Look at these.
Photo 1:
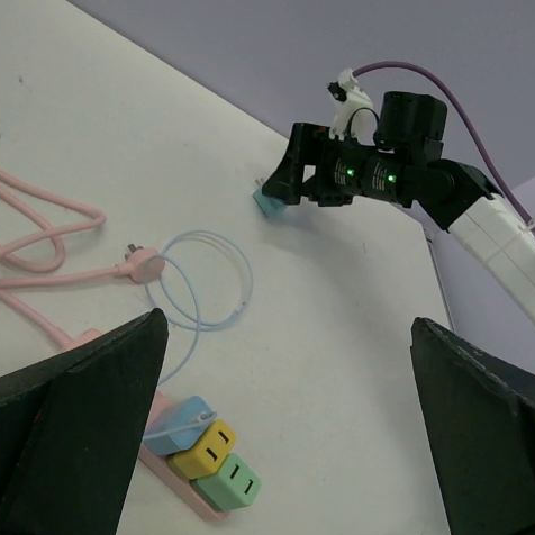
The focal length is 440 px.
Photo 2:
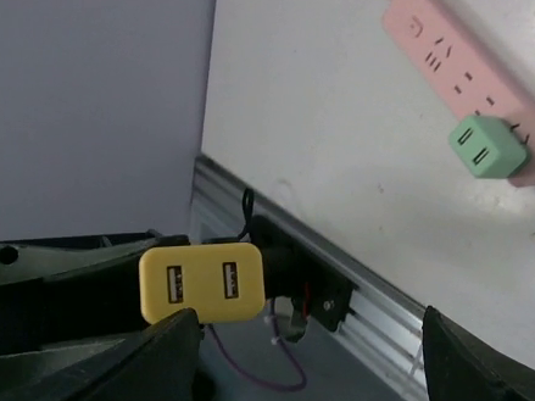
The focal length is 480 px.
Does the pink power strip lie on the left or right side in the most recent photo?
Right
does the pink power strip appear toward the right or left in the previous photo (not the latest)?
Left
